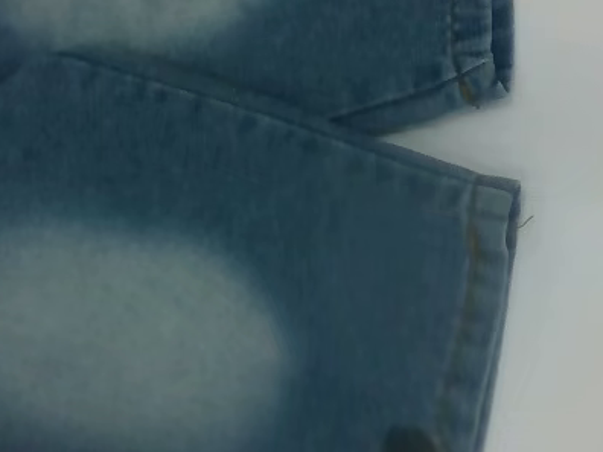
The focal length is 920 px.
Question: Where along the depth axis is the spot at pixel <591, 186>, counting from the camera in millimetres? Number only.
Answer: 383

Question: Find the distance between the spot at pixel <29, 417> and the spot at pixel <501, 96>. (in millimetres) Number only.
Answer: 247

Question: Estimate the distance between the camera and the spot at pixel <29, 417>. (in millimetres) Number only.
Answer: 400

